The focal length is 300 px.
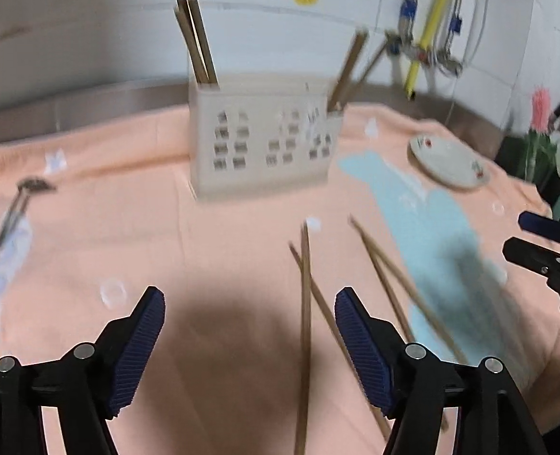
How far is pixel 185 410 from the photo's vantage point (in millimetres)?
175

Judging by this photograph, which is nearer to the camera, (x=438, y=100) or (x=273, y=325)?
(x=273, y=325)

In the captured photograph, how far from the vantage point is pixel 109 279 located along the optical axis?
0.239 meters

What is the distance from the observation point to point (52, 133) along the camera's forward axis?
31.0 centimetres

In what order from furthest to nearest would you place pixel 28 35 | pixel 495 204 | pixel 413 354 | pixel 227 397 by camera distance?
pixel 495 204 > pixel 28 35 > pixel 227 397 > pixel 413 354

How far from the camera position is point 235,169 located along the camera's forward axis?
0.329m

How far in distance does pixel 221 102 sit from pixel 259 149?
7.4 cm

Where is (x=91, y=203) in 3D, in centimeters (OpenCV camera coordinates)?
(-22.7, -2.8, 30.5)

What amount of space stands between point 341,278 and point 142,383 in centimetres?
21.0

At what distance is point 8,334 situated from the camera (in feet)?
0.539

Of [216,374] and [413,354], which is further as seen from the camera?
[216,374]

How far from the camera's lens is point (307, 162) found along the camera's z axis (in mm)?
372

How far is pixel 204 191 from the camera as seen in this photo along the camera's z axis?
33.6cm

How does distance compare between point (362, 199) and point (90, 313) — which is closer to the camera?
point (90, 313)

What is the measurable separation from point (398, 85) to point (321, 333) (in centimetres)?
53.8

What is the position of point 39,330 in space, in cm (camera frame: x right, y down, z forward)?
(-20.5, 9.3, 18.0)

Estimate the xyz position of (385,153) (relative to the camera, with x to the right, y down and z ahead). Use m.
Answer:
(0.206, -0.140, 0.536)

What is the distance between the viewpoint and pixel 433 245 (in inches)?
14.11

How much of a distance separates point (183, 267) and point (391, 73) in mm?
540

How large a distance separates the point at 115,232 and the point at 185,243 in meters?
0.080

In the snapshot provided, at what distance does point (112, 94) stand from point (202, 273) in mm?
275

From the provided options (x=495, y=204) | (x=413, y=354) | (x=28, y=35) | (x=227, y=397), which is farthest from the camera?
(x=495, y=204)

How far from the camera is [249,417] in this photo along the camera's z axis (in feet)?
0.592
